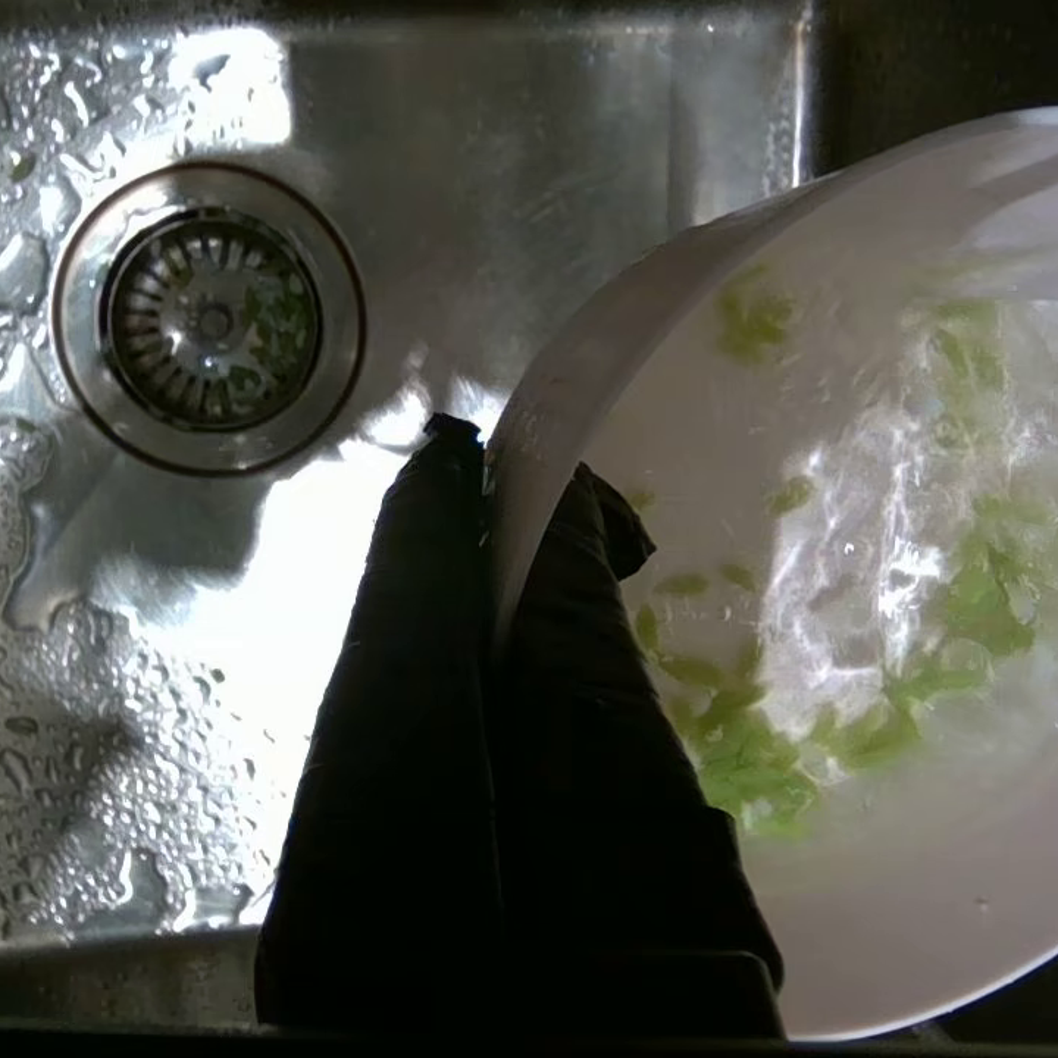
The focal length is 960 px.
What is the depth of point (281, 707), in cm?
43.1
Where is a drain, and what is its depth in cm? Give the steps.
Location: (210, 318)
Edge pixels: (208, 166), (208, 472)
Size in pixels = 472 - 166 = 306 px
Real size ≈ 11.9 cm
Depth = focal length × real size / size in pixels = 960 × 11.9 / 306 = 37.3 cm
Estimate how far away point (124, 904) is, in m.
0.450
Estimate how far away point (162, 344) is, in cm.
38.0
